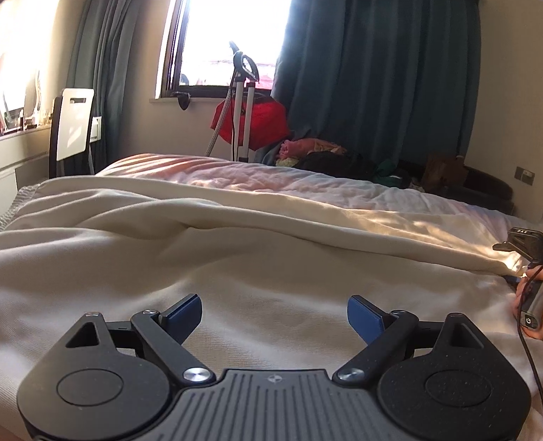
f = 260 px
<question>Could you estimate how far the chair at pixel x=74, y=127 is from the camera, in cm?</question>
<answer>99.9 centimetres</answer>
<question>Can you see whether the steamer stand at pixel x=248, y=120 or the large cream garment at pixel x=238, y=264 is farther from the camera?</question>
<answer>the steamer stand</answer>
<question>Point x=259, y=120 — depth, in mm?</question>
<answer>1313 millimetres</answer>
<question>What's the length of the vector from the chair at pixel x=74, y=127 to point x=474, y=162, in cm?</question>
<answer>264.5 centimetres</answer>
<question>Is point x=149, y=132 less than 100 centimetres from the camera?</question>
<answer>no</answer>
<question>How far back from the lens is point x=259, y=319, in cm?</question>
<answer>19.3 centimetres</answer>
